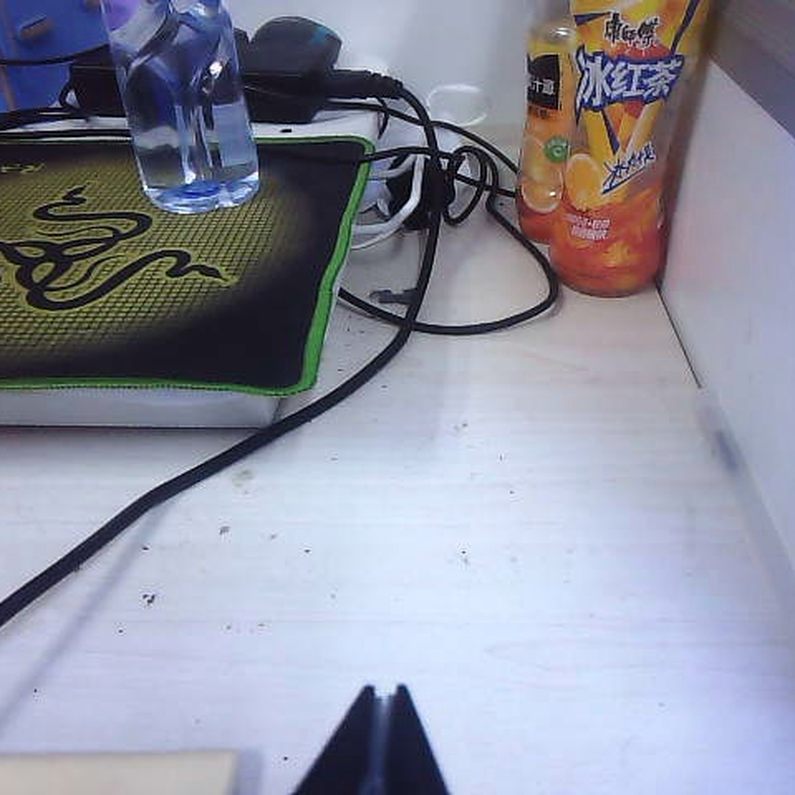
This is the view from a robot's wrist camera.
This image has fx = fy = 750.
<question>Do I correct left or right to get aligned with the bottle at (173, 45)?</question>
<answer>Left.</answer>
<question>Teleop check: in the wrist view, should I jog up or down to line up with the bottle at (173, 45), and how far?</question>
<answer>Up 3.9 cm.</answer>
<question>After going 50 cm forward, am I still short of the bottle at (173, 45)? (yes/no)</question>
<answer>No.</answer>
